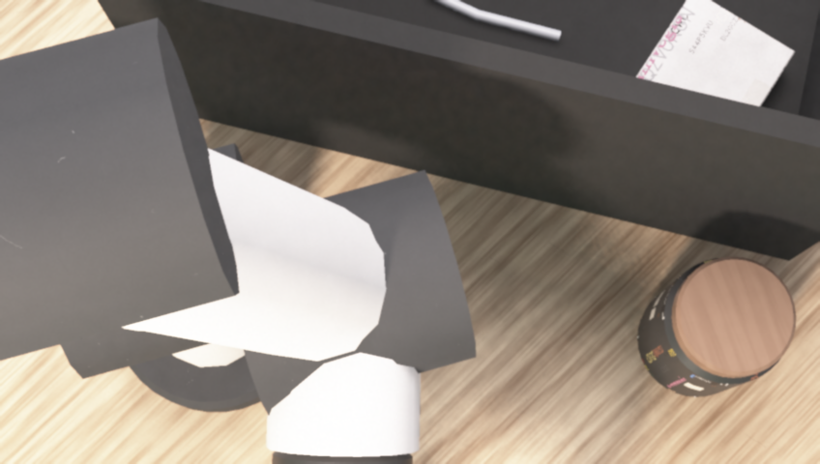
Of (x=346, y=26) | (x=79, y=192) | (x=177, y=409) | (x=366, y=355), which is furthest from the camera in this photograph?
(x=177, y=409)

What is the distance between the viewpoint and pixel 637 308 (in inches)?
31.71

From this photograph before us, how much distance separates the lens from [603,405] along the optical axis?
2.603 ft

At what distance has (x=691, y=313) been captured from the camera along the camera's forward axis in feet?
2.269

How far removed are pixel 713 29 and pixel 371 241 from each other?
13.91 inches

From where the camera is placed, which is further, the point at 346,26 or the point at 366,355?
the point at 346,26

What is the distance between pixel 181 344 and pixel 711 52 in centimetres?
38.9

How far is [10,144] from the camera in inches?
14.20

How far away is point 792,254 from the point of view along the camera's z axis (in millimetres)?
795

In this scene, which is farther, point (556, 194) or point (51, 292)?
point (556, 194)

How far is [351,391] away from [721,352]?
22.9 cm

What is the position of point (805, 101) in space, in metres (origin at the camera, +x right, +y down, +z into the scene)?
(0.245, -0.080, 0.814)

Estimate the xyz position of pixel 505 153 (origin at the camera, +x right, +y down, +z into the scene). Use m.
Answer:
(0.053, -0.044, 0.735)

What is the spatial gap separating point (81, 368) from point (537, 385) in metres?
0.304

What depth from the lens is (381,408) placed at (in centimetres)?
56.1

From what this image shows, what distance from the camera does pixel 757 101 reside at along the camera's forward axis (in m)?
0.799

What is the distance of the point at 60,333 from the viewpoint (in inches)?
15.19
